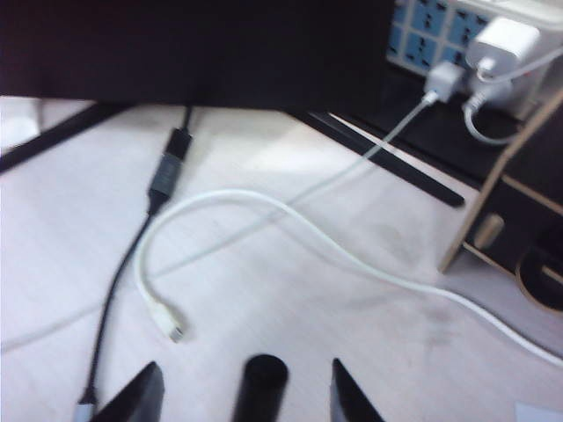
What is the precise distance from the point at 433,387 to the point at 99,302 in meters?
0.234

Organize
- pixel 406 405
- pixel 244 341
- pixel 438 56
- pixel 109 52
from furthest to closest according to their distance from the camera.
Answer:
pixel 438 56, pixel 109 52, pixel 244 341, pixel 406 405

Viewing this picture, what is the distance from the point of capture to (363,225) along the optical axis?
328mm

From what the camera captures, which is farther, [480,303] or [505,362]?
[480,303]

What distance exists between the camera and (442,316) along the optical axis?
27.7 centimetres

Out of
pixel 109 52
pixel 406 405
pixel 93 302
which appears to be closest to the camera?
pixel 406 405

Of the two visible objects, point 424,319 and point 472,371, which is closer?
point 472,371

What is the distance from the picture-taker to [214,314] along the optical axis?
28.4 centimetres

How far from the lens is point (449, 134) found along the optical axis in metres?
0.386

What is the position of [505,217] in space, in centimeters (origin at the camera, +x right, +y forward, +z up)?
(12.2, 22.5, -0.4)

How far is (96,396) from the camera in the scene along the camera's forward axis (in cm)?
25.2

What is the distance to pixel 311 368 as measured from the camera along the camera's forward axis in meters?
0.258

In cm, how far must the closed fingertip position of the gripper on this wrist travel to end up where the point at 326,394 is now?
17.4

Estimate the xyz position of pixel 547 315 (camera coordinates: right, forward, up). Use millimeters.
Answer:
(178, 274, -72)

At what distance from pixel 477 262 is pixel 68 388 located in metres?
0.296

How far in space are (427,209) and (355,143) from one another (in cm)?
9.2

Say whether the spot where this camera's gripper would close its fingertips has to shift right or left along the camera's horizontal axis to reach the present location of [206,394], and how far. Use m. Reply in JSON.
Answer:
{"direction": "left", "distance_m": 0.041}

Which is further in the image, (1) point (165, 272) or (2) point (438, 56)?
(2) point (438, 56)

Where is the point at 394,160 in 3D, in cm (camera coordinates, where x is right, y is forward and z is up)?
(9.7, 36.2, 4.5)

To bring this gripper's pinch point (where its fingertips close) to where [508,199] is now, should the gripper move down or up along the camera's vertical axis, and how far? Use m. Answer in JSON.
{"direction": "up", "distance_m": 0.043}

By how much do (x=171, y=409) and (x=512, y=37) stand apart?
0.383 metres

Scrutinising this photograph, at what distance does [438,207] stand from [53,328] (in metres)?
0.308

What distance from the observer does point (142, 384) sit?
0.279 feet

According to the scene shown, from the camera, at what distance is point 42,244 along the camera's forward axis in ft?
1.065

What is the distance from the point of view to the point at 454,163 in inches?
14.29

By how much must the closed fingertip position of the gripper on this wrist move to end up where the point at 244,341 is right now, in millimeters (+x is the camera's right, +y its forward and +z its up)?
(-20, 175, -52)

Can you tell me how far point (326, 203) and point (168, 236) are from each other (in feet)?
0.443
